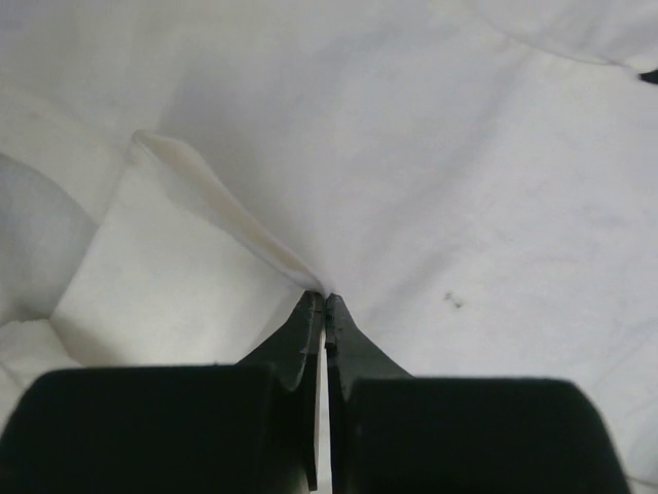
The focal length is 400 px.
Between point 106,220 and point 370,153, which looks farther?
point 370,153

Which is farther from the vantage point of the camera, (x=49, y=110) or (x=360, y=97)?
(x=360, y=97)

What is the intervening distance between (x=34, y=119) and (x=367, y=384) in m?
0.17

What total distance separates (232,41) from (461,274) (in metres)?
0.17

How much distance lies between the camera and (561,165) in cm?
22.2

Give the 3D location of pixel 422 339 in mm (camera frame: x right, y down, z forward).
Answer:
(54, 52, 238)

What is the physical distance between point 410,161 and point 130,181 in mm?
127

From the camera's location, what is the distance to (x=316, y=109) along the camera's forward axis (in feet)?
0.58

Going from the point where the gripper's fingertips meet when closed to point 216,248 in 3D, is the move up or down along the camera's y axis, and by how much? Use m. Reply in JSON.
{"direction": "up", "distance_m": 0.020}

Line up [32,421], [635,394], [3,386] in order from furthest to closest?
[635,394] > [3,386] > [32,421]

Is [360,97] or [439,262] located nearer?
[360,97]

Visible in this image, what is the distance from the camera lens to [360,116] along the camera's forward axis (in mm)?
182

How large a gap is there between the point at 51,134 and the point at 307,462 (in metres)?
0.15

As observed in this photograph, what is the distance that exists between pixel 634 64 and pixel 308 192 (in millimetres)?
189

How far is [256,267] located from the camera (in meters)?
0.19

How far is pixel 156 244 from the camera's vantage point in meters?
0.18

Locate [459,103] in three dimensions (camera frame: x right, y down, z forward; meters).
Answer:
(0.062, -0.071, 0.193)

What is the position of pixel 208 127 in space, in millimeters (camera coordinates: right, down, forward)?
(-51, -52, 166)

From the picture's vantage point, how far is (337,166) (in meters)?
0.19

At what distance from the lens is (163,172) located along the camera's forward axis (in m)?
0.17

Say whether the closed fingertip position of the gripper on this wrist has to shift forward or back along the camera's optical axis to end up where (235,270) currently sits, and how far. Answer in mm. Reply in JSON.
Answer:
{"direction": "forward", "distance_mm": 42}

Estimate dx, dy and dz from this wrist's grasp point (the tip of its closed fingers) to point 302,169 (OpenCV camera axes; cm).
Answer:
(-1.1, -5.6, 3.4)

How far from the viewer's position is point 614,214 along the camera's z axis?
0.25 meters

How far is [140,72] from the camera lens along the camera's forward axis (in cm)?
15.3

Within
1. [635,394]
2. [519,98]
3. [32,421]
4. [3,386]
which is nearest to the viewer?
[32,421]

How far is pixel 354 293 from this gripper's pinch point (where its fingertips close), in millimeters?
66

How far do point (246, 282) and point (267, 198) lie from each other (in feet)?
0.14
